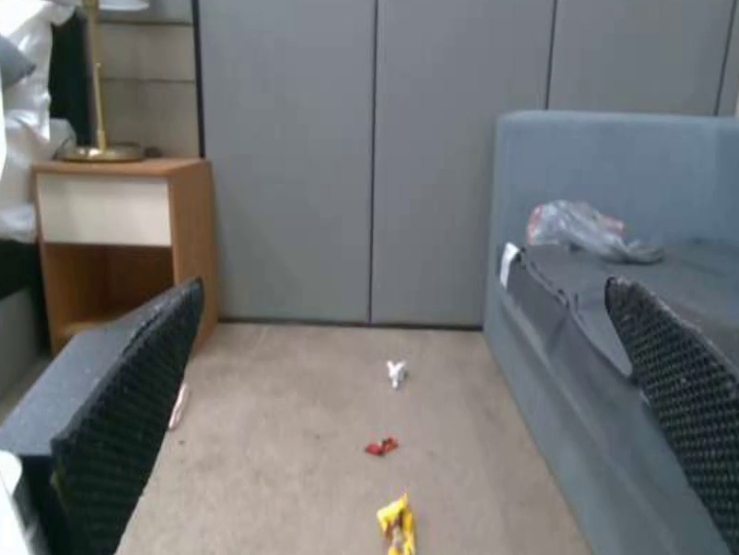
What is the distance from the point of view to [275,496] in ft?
3.019

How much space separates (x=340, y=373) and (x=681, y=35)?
133.2 cm

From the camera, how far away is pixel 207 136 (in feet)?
5.008

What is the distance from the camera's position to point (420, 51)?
1464mm

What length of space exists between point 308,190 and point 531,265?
0.781 m

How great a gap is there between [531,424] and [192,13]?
1.346 metres

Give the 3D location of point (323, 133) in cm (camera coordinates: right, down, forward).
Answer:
(-14.9, -35.4, 151.9)

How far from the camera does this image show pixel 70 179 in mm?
1256

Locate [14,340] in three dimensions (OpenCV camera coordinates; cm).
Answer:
(-95.2, 12.7, 122.4)

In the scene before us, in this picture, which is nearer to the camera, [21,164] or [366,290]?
[21,164]

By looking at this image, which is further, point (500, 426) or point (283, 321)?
point (283, 321)

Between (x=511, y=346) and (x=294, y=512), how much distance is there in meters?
0.697

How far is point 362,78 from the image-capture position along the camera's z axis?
1.483 meters

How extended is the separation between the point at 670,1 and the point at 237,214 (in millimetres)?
1484

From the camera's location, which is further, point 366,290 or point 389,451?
point 366,290

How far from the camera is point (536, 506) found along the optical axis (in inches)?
35.95

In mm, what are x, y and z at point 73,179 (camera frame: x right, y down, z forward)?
(-813, -201, 1256)

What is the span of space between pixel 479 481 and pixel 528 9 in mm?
1090

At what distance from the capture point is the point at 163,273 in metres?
1.606

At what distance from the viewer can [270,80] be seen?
148.6 cm

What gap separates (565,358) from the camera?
32.91 inches
